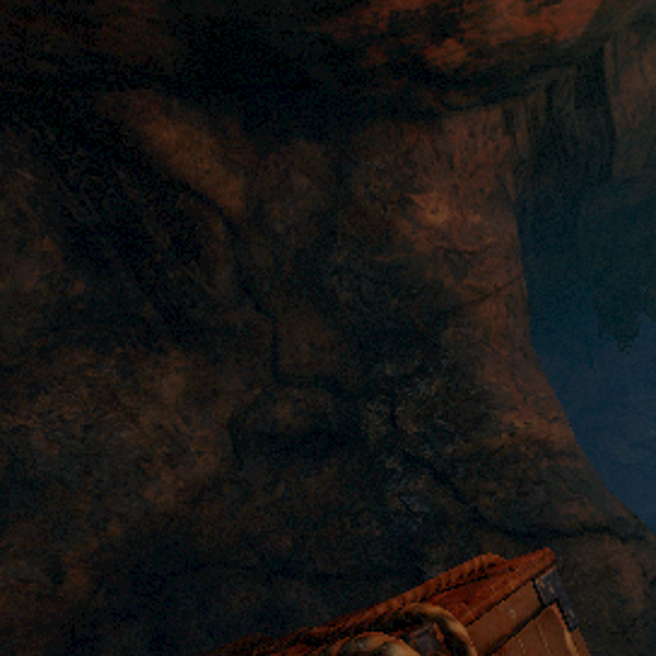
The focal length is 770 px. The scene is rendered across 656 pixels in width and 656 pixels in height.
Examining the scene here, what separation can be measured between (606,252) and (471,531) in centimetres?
681

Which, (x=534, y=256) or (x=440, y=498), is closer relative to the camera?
(x=440, y=498)

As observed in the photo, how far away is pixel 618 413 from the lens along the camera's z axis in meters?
16.4

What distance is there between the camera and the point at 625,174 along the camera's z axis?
8241mm

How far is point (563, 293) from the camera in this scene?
1478cm

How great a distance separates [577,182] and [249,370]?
161 inches

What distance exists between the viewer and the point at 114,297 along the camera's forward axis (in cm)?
573

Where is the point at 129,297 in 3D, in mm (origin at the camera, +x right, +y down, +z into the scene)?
(-1424, -192, 5732)

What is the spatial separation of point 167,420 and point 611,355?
1324 centimetres

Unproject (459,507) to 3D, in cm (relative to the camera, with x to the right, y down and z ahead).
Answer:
(106, 145, 602)

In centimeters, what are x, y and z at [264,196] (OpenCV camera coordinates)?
(-47, -98, 609)

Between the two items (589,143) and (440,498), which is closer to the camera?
(440,498)

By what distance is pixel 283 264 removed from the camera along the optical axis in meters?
6.36

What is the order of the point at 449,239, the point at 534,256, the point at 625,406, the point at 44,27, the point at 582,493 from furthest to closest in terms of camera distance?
the point at 625,406 > the point at 534,256 > the point at 449,239 > the point at 582,493 > the point at 44,27

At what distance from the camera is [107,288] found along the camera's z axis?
18.7ft

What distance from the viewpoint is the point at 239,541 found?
20.0 feet

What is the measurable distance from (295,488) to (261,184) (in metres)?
2.47

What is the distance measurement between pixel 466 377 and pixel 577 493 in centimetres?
128

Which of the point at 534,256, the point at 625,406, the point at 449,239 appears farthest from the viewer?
the point at 625,406

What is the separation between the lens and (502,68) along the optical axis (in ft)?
19.0

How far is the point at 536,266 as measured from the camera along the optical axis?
459 inches

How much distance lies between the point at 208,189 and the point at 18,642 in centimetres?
321

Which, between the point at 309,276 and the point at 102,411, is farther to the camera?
the point at 309,276
